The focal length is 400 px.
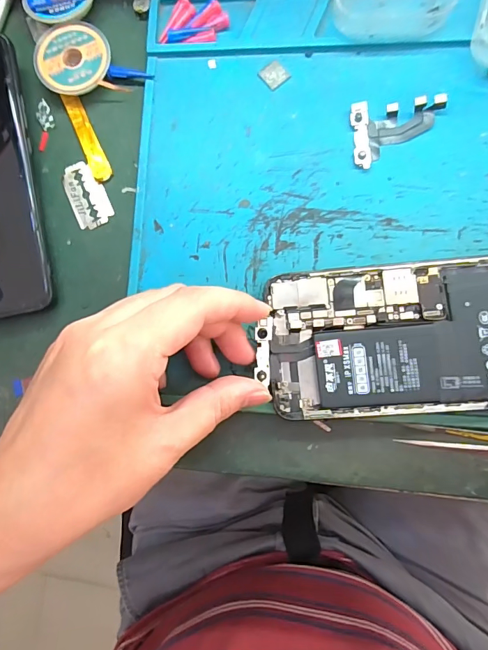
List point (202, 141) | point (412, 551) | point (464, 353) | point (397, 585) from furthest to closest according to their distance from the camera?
point (412, 551), point (397, 585), point (202, 141), point (464, 353)

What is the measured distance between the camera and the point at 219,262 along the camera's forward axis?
8.80 inches

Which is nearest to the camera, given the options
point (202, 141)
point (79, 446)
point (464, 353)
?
point (79, 446)

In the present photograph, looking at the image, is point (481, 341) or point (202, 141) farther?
point (202, 141)

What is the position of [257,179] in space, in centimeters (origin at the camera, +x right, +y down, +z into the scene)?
(0.7, -8.3, 22.6)

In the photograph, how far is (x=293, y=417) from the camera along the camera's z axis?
205 millimetres

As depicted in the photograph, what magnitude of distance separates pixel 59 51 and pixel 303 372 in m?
0.24

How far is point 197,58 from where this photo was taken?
23.5 cm

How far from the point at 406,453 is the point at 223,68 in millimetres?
240

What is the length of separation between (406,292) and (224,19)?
0.626ft

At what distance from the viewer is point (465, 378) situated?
20.4 cm

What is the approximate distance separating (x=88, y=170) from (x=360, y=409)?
0.21 meters

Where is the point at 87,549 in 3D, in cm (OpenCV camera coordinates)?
(-41.5, 59.3, 102.9)

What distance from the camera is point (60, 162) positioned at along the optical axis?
0.24 m

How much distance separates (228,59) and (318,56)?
5.3 cm

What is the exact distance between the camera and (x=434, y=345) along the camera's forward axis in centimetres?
20.6

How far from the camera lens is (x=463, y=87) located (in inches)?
8.78

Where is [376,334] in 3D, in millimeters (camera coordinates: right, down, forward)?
(67, 5, 209)

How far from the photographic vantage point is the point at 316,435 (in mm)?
213

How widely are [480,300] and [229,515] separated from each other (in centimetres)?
32.1

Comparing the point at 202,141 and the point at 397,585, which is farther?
the point at 397,585

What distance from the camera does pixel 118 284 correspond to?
0.23 metres

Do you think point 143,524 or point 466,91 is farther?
point 143,524
